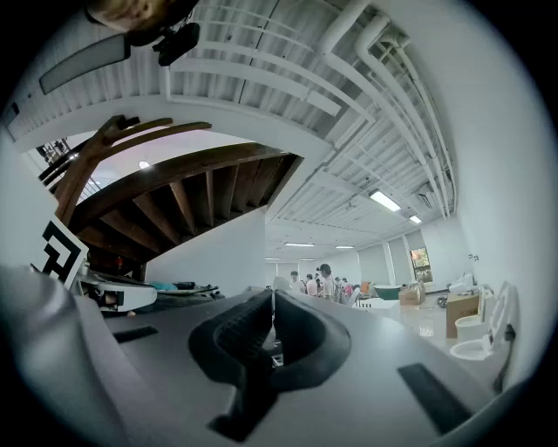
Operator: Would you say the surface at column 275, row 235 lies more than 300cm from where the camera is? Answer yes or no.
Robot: yes
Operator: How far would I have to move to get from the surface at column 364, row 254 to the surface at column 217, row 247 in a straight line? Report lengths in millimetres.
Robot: 5958
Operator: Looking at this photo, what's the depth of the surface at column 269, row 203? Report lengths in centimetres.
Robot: 223.0
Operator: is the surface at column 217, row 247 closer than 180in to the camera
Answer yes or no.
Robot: yes
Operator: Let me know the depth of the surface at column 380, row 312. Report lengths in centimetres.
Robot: 205.3
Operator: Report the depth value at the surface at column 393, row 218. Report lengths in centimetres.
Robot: 329.4
